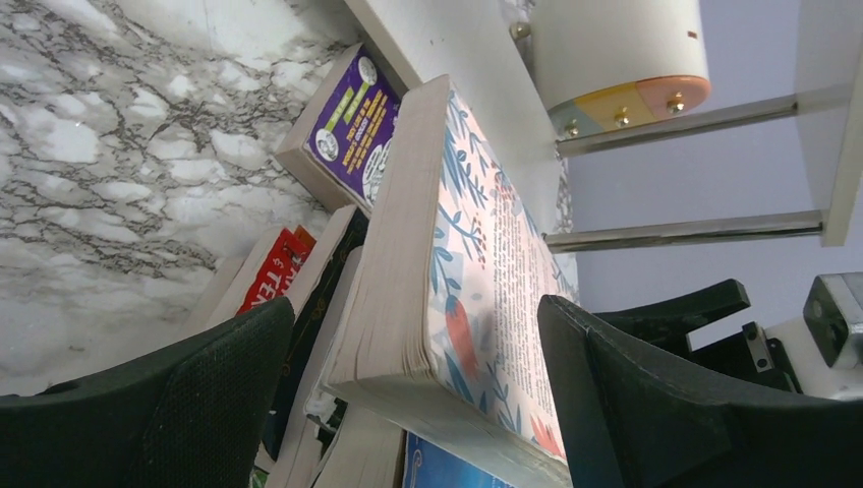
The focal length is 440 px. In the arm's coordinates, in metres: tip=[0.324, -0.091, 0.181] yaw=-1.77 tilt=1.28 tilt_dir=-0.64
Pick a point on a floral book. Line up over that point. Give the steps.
Floral book: pixel (436, 361)
Going straight down, the gripper lands at: (413, 304)
Error right in the picture: about -0.030 m (as if seen from straight overhead; perspective puts the point's pixel right of the landing spot)
Error up in the picture: about -0.016 m
Picture right, in the arm's axes = (cos(yaw), sin(yaw)) = (cos(-1.77), sin(-1.77)) = (-0.198, -0.980)
Picture up, in the arm's axes = (-sin(yaw), cos(yaw)) = (0.980, -0.198)
Move = error right * picture right + error up * picture up = -0.030 * (-0.198, -0.980) + (-0.016) * (0.980, -0.198) = (-0.010, 0.033) m
Target = tip + move = (0.324, -0.091) + (-0.010, 0.033) = (0.314, -0.058) m
Length of the move = sqrt((-0.010)^2 + 0.033^2) = 0.034 m
Already lined up (within 0.02 m)? 0.034 >= 0.02, so no
